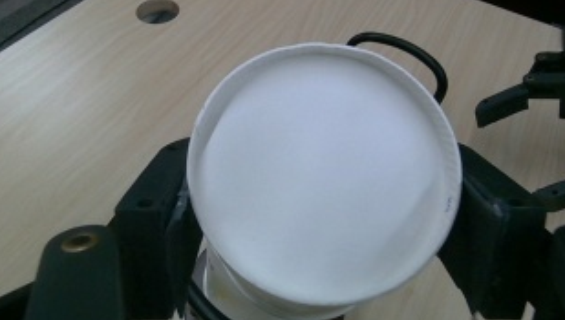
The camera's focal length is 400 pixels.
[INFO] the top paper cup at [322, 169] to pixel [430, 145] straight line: 2.3 centimeters.
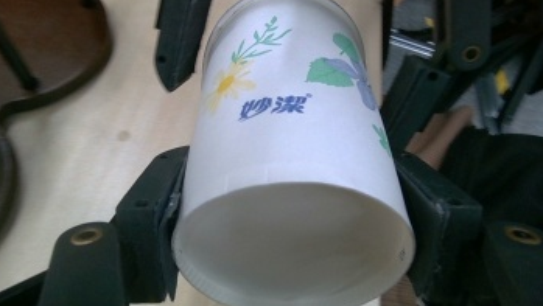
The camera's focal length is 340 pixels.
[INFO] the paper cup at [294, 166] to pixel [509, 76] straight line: 170.9 centimeters.
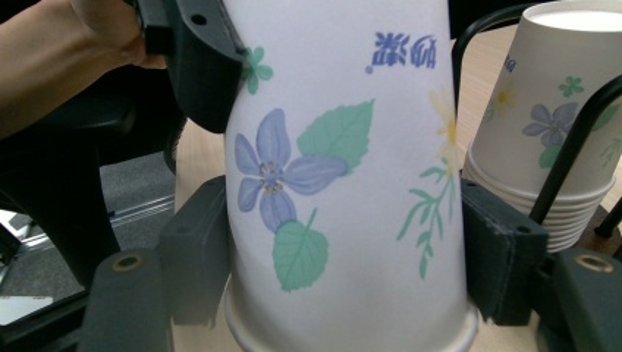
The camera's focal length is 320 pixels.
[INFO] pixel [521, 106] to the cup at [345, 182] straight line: 13.4 centimeters.
